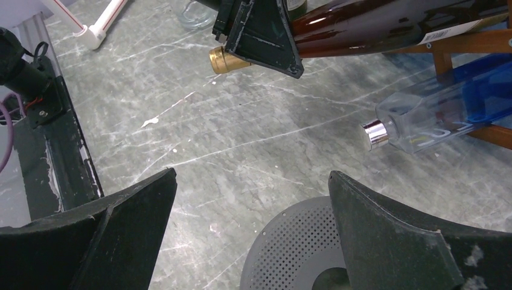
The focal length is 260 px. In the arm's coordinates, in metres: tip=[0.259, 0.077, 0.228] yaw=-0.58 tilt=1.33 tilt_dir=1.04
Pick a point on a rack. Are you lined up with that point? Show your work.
Rack: at (491, 41)
Where the gripper would land if lowered straight down: (281, 222)
Error right in the picture ≈ 0.216 m
Error up in the picture ≈ 0.150 m
Picture right, in the arm's axes = (cos(yaw), sin(yaw)) = (cos(-0.58), sin(-0.58)) = (0.836, -0.548)
Picture up, in the arm's axes = (-sin(yaw), cos(yaw)) = (0.548, 0.836)
Move = error right × picture right + error up × picture up = 0.216 × (0.836, -0.548) + 0.150 × (0.548, 0.836) = (0.263, 0.007) m
Target = tip + move = (0.259, 0.077) + (0.263, 0.007) = (0.522, 0.084) m
Length of the move = √(0.263² + 0.007²) = 0.263 m
Lined up (within 0.02 m)? 0.263 ≥ 0.02, so no
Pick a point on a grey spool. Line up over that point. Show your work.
Grey spool: at (296, 249)
Where the gripper would land if lowered straight down: (281, 222)
Error right in the picture ≈ 0.014 m
Error up in the picture ≈ -0.027 m
Picture right, in the arm's axes = (cos(yaw), sin(yaw)) = (cos(-0.58), sin(-0.58)) = (0.836, -0.548)
Picture up, in the arm's axes = (-sin(yaw), cos(yaw)) = (0.548, 0.836)
Move = error right × picture right + error up × picture up = 0.014 × (0.836, -0.548) + (-0.027) × (0.548, 0.836) = (-0.003, -0.030) m
Target = tip + move = (0.259, 0.077) + (-0.003, -0.030) = (0.256, 0.047) m
Length of the move = √((-0.003)² + (-0.030)²) = 0.030 m
Lined up before moving (within 0.02 m)? 0.030 ≥ 0.02, so no
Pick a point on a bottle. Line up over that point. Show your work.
Bottle: at (452, 104)
Where the gripper would land if lowered straight down: (281, 222)
Error right in the picture ≈ 0.192 m
Error up in the picture ≈ 0.114 m
Picture right, in the arm's axes = (cos(yaw), sin(yaw)) = (cos(-0.58), sin(-0.58)) = (0.836, -0.548)
Picture up, in the arm's axes = (-sin(yaw), cos(yaw)) = (0.548, 0.836)
Move = error right × picture right + error up × picture up = 0.192 × (0.836, -0.548) + 0.114 × (0.548, 0.836) = (0.223, -0.010) m
Target = tip + move = (0.259, 0.077) + (0.223, -0.010) = (0.482, 0.067) m
Length of the move = √(0.223² + (-0.010)²) = 0.223 m
Lined up before moving (within 0.02 m)? 0.223 ≥ 0.02, so no
